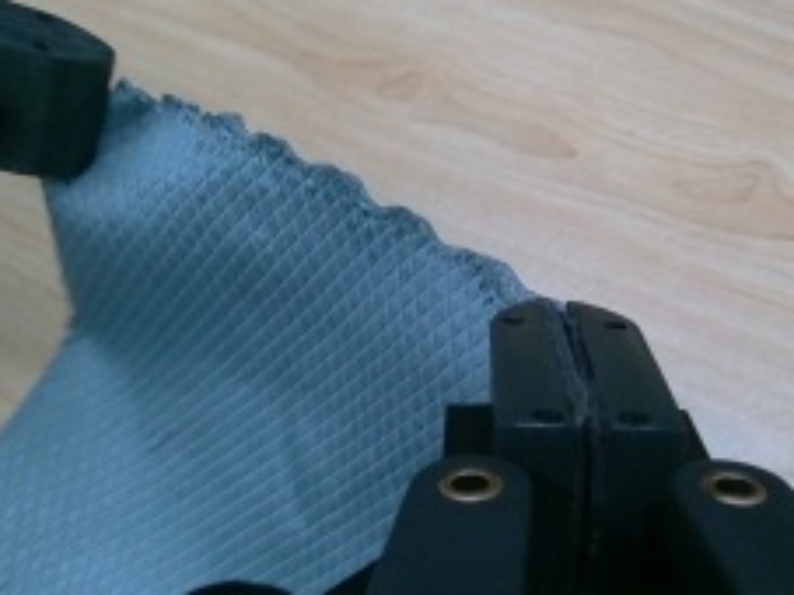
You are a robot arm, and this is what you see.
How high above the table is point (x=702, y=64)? It's 0.0 centimeters up.
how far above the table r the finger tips The drop is 5.4 centimeters.
